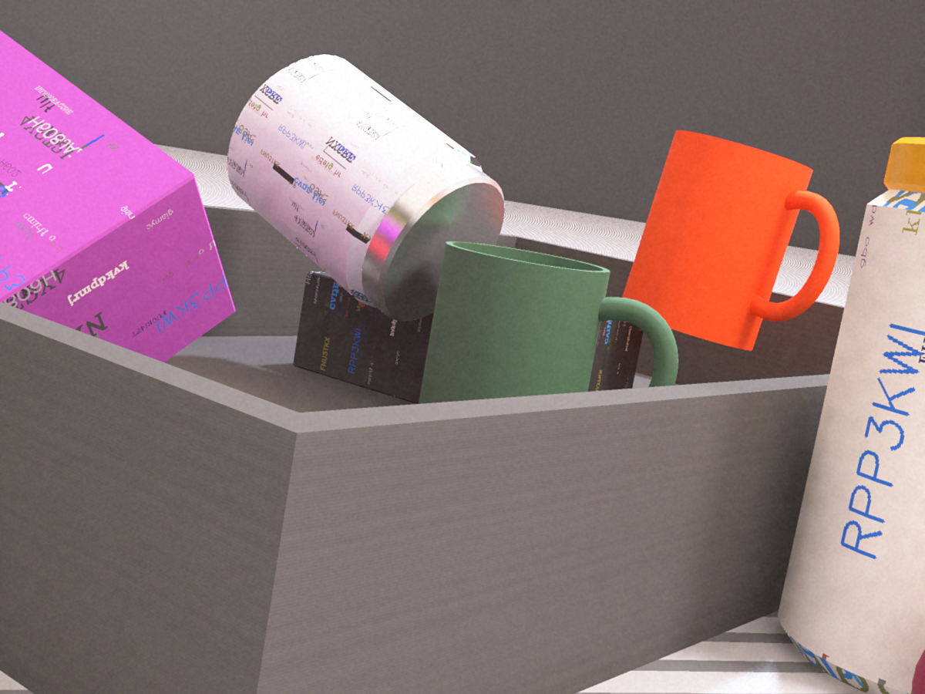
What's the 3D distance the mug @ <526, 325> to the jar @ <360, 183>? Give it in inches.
4.1
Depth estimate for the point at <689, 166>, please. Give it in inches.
27.0
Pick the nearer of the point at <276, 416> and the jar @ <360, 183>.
point at <276, 416>
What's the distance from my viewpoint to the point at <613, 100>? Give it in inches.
167.4
